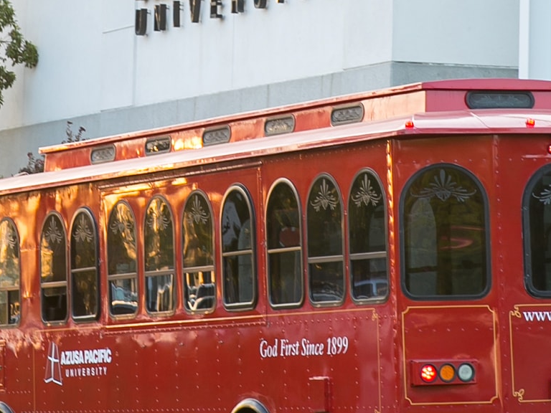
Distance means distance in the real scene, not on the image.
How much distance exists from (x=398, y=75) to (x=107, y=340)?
438 inches

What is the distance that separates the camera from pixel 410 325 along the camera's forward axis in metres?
14.1

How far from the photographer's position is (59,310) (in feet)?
60.7

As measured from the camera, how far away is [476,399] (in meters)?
14.1

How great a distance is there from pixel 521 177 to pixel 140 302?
4.21 m

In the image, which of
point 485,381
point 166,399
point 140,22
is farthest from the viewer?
point 140,22

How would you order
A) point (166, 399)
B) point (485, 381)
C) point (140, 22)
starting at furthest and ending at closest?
point (140, 22) > point (166, 399) > point (485, 381)

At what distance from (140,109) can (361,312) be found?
68.0 ft

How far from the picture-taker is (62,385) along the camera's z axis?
1844 cm

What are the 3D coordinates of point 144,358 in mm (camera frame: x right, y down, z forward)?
(-1128, 1314, 17146)

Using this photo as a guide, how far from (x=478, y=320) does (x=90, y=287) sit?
4877mm

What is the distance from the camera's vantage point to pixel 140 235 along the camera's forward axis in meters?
17.1

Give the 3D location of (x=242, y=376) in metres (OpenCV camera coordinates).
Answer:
(-0.26, 1.35, 15.81)

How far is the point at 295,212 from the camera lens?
49.8 feet

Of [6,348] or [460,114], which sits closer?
[460,114]

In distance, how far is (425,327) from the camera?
14099mm

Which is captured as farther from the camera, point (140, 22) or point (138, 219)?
point (140, 22)

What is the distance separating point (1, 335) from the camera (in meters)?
19.6

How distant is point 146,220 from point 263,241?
173 centimetres

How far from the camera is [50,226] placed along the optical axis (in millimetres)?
18557

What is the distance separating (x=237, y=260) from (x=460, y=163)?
2441mm

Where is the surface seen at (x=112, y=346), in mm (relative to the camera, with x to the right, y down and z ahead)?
(-1446, 1243, 17619)

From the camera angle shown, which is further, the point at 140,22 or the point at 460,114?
the point at 140,22
